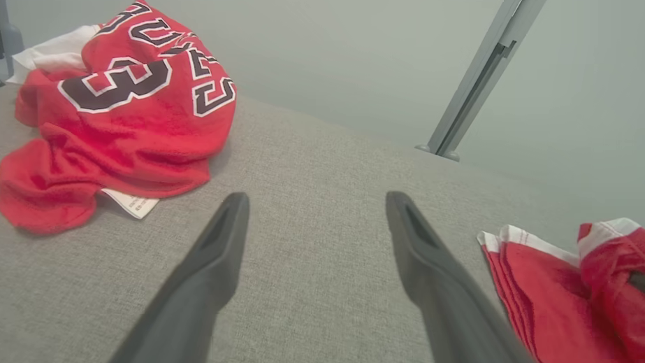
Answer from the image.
true distance the spot at 200,301 to the spot at 2,45 ... 40.2 inches.
viewer distance to the spot at 2,45 ... 29.2 inches.
the spot at 200,301 range from camera ... 2.8 inches.
the spot at 542,186 observed depth ... 32.7 inches.
which farther the spot at 124,212 or the spot at 616,64 ... The spot at 616,64.
the spot at 407,208 range from camera ... 3.8 inches.
lens-to-spot at 173,7 distance ... 26.4 inches.
